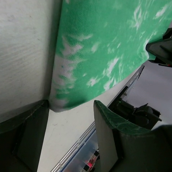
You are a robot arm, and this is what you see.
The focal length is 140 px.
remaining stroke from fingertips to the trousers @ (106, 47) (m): 0.04
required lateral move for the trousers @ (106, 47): right
